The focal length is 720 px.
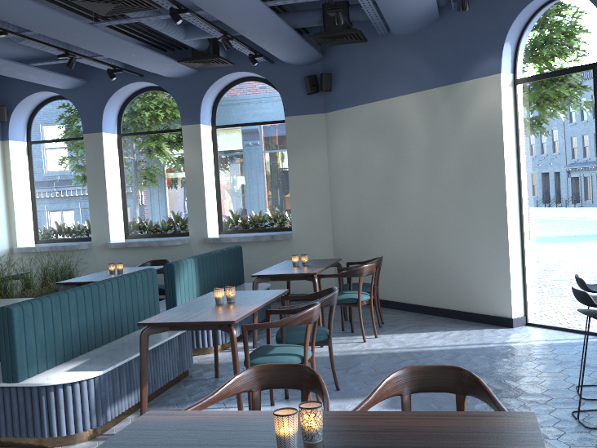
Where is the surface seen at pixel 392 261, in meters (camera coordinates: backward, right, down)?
(-9.27, 1.21, 0.48)

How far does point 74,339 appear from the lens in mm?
5383

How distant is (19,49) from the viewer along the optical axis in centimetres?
1061

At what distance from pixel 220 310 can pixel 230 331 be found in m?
0.46

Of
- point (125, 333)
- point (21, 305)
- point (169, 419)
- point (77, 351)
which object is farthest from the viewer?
point (125, 333)

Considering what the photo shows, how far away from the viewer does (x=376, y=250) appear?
954 cm

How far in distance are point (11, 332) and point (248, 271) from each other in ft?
20.1

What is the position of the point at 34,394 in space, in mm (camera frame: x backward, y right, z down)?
(-4722, -1707, 1104)

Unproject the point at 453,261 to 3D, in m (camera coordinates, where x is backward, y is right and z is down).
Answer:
(-8.32, 1.79, 0.43)

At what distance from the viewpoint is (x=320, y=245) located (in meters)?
10.5

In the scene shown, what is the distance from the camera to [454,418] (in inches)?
97.4

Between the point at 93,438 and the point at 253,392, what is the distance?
83.2 inches

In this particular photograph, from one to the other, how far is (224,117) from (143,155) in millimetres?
1475

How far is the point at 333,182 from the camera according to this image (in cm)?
1026

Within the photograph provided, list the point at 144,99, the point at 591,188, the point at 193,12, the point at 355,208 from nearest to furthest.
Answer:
the point at 591,188, the point at 193,12, the point at 355,208, the point at 144,99

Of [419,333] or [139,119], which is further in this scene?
[139,119]

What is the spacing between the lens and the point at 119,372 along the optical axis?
17.0ft

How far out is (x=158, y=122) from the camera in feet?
37.6

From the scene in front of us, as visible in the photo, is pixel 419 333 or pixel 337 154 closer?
pixel 419 333

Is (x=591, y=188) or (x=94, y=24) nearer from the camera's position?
(x=591, y=188)

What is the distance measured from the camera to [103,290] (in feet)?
19.1

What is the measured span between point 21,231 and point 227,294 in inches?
286

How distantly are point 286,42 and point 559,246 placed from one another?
3989 millimetres
